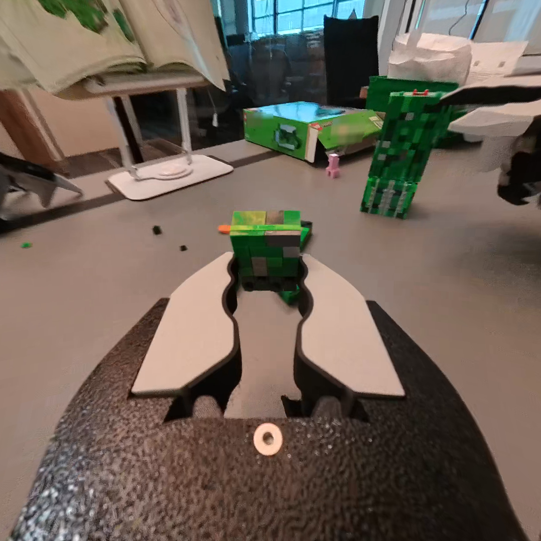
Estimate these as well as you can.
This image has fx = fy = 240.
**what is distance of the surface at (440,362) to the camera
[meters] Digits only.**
0.192

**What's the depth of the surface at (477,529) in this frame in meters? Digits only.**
0.039

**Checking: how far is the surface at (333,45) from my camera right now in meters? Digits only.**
1.226

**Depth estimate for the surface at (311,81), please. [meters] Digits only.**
3.456

